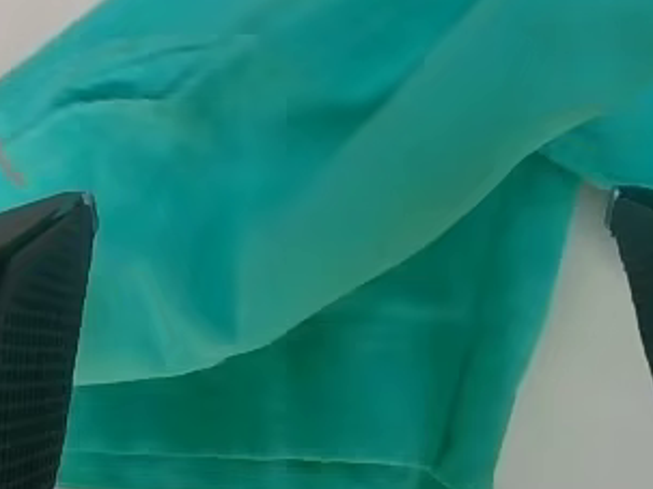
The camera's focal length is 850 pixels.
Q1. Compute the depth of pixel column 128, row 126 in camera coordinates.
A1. approximately 18.1 centimetres

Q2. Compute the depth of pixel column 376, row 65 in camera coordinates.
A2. approximately 17.9 centimetres

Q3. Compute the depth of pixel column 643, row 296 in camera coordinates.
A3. approximately 10.1 centimetres

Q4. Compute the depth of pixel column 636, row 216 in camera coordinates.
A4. approximately 10.0 centimetres

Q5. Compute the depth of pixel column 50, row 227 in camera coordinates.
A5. approximately 8.7 centimetres

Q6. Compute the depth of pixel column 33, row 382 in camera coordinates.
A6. approximately 8.1 centimetres

